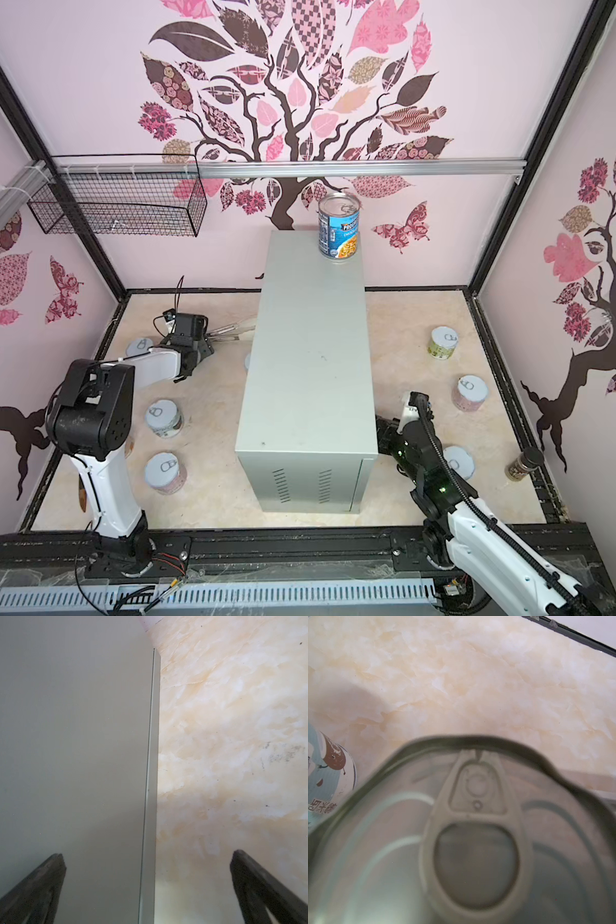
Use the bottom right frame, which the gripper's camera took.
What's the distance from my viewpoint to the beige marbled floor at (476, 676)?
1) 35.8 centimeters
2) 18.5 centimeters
2
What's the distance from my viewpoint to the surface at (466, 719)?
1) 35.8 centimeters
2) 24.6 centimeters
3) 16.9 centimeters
3
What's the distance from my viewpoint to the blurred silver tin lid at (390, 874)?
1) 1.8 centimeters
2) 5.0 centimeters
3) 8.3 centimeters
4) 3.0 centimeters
3
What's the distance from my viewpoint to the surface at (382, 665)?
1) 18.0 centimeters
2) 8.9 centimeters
1
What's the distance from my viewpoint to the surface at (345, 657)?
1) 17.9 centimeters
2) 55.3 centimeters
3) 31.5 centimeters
1
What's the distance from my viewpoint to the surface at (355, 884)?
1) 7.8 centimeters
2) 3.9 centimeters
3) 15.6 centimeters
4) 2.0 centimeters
1
